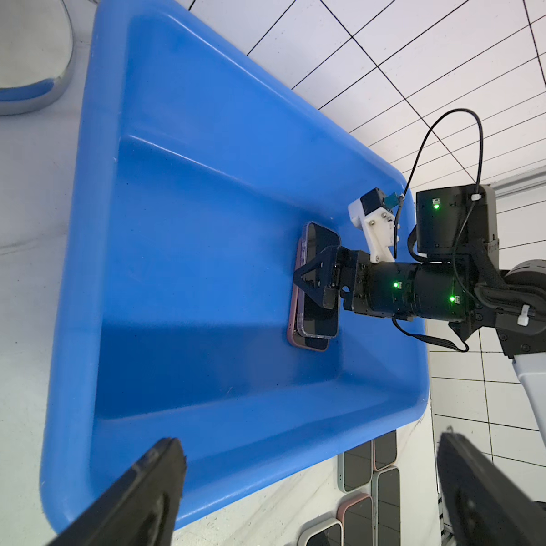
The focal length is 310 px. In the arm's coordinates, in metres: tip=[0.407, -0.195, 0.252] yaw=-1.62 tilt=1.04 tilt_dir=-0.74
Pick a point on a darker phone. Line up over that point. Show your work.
Darker phone: at (315, 319)
Where the gripper would land: (89, 392)
Gap right in the image ≈ 0.245 m
Gap up in the image ≈ 0.072 m
Image right, in the arm's axes = (cos(yaw), sin(yaw)) = (cos(-1.62), sin(-1.62)) = (-0.049, -0.999)
Image up, in the arm's axes = (-sin(yaw), cos(yaw)) = (0.999, -0.049)
Move = gap right * image right + gap up * image up = 0.245 * (-0.049, -0.999) + 0.072 * (0.999, -0.049) = (0.060, -0.248) m
New position = tip + move = (0.407, -0.195) + (0.060, -0.248) = (0.467, -0.443) m
Length of the move = sqrt(0.060^2 + (-0.248)^2) = 0.255 m
Lined up before the move (within 0.02 m)? 0.255 >= 0.02, so no
